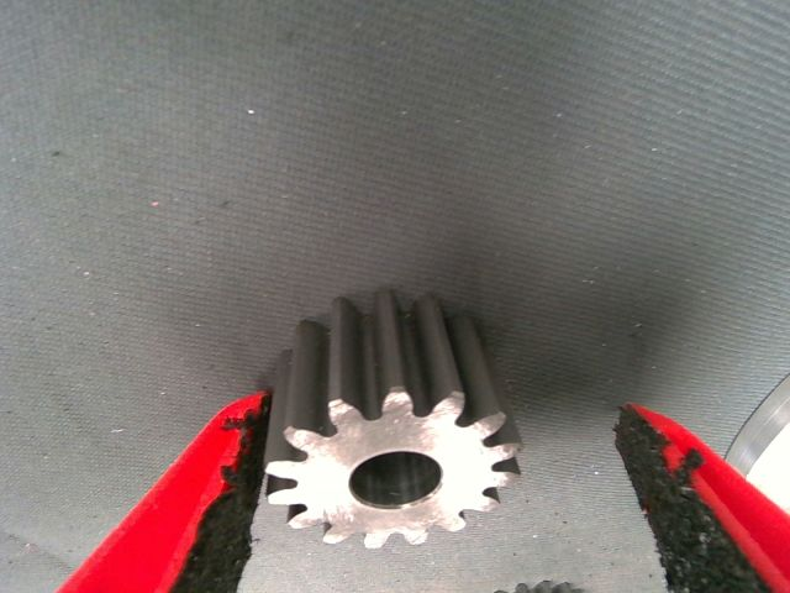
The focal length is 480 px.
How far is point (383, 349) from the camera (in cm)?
7.2
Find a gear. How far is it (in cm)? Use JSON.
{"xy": [393, 439], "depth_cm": 7.0}
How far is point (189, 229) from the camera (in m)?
0.072
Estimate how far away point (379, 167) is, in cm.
7.0
